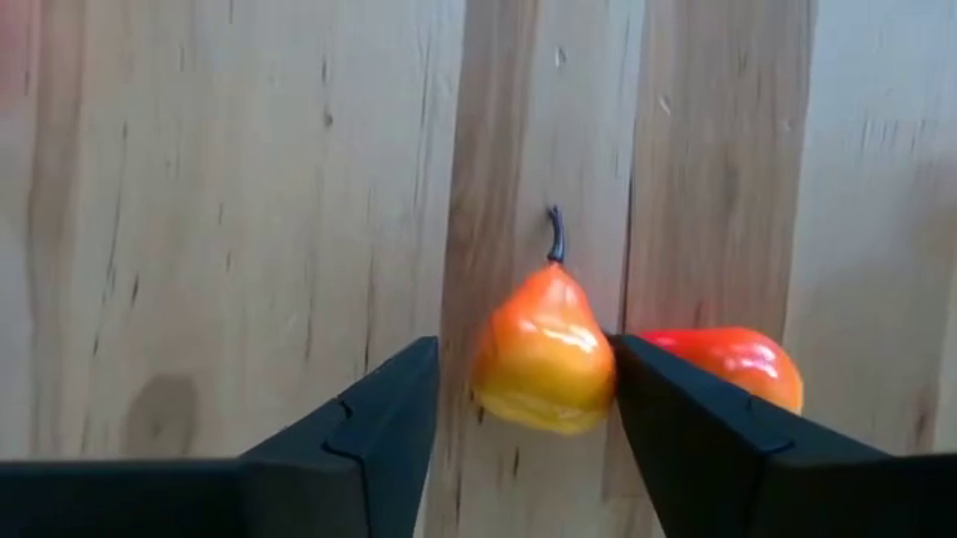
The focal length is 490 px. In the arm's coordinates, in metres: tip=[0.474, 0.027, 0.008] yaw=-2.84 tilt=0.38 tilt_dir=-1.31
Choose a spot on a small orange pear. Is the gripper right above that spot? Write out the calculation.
Small orange pear: pixel (545, 354)
Going straight down, the gripper lands at: (535, 351)
Error right in the picture ≈ 0.000 m
Error up in the picture ≈ 0.001 m
Picture right, in the arm's axes = (cos(yaw), sin(yaw)) = (cos(-2.84), sin(-2.84)) = (-0.955, -0.297)
Picture up, in the arm's axes = (-sin(yaw), cos(yaw)) = (0.297, -0.955)
Move = error right · picture right + error up · picture up = 0.000 · (-0.955, -0.297) + 0.001 · (0.297, -0.955) = (0.000, -0.001) m
Goal = tip + move = (0.474, 0.027) + (0.000, -0.001) = (0.474, 0.026) m
Length of the move = √(0.000² + (-0.001)²) = 0.001 m
Lined up (within 0.02 m)? 0.001 < 0.02, so yes
